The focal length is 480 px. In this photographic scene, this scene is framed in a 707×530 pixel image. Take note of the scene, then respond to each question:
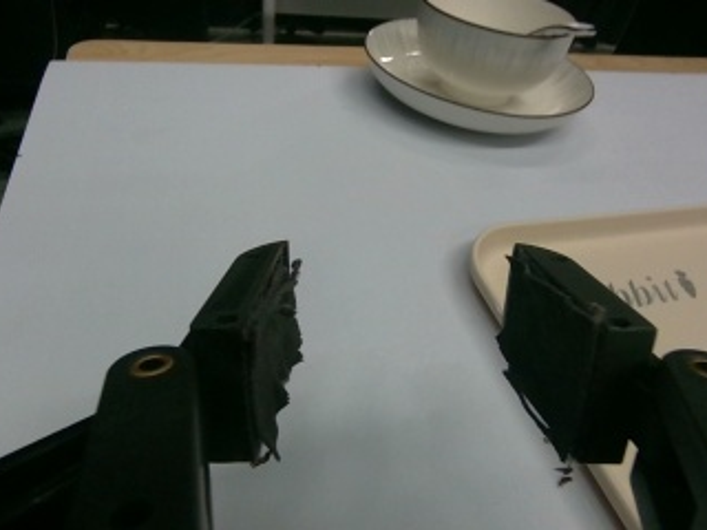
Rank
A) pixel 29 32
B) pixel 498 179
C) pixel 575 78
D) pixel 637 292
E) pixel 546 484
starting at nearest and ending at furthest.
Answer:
pixel 546 484
pixel 637 292
pixel 498 179
pixel 575 78
pixel 29 32

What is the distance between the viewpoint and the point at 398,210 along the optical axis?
0.894ft

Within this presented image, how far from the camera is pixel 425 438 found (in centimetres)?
17.6

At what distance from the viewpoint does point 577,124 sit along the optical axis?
1.275ft

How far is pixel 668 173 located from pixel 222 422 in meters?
0.39

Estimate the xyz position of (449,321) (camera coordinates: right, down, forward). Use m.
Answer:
(0.044, 0.026, 0.219)

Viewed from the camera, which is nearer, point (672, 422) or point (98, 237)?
point (672, 422)

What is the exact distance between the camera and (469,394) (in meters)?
0.19

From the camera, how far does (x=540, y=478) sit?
17.1cm

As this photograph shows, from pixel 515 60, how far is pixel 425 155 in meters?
0.09

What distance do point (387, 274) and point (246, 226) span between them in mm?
77

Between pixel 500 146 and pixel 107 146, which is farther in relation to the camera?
pixel 500 146

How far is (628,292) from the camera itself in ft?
0.80

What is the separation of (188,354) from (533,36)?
0.31 m

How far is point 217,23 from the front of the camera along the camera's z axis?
1.87 m

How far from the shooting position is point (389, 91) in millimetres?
347

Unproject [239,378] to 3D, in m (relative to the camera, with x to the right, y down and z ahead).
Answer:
(-0.018, 0.018, 0.074)

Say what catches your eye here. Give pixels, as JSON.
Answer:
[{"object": "spoon", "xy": [564, 29]}]
